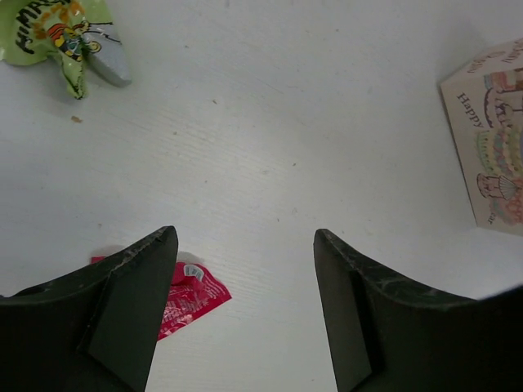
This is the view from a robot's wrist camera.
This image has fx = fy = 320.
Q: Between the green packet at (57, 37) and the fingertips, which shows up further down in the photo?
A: The fingertips.
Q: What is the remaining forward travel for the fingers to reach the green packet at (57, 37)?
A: 11 cm.
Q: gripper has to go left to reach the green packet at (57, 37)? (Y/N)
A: Y.
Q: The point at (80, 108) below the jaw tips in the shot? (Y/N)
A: N.
